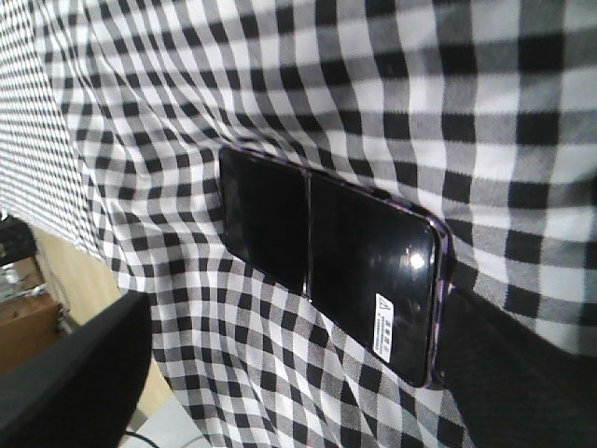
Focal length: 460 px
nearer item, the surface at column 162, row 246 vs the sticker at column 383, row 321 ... The sticker at column 383, row 321
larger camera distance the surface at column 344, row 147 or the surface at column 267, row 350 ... The surface at column 267, row 350
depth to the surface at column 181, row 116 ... 27.0 cm
